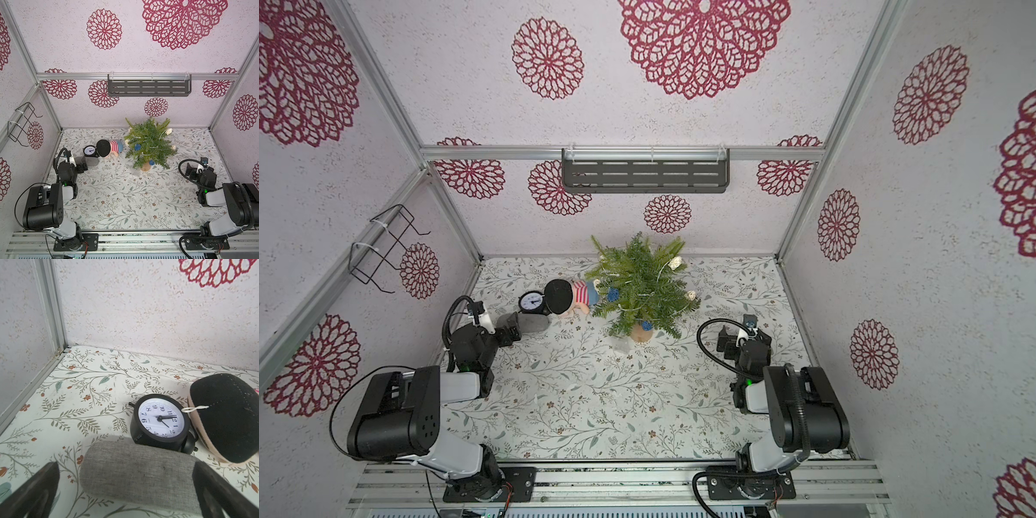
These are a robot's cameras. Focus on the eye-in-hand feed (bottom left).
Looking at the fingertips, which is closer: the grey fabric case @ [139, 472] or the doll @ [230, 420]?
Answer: grey fabric case
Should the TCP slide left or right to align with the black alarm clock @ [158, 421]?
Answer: right
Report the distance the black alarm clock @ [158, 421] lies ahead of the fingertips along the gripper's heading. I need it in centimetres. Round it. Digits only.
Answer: 11
